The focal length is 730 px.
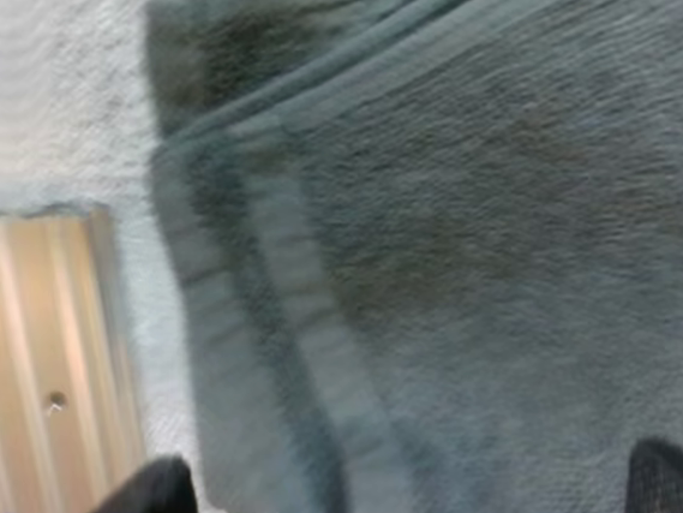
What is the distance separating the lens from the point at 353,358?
0.684ft

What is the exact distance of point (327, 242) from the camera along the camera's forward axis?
19.4cm

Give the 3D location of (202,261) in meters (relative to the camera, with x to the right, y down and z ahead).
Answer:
(-0.039, 0.001, 0.210)

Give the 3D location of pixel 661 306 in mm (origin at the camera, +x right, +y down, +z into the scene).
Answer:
(80, 13, 181)

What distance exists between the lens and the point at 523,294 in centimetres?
18.7

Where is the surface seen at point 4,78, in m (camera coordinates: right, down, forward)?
(-0.092, -0.049, 0.207)

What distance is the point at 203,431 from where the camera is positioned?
23.1 centimetres

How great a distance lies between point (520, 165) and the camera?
0.175 m

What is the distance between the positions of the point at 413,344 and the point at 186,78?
0.304 ft

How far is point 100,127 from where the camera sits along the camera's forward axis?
205 millimetres

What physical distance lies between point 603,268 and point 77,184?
0.477ft

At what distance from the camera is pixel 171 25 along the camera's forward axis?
0.626 feet

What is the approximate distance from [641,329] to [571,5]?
0.081 meters

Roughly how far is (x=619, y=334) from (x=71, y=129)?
0.516ft

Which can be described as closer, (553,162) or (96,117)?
(553,162)

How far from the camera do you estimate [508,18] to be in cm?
16.6

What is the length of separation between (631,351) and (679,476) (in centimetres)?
11.2

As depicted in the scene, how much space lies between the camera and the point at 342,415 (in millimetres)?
214

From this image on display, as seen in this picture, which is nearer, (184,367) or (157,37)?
(157,37)

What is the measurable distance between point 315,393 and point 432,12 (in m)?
0.110
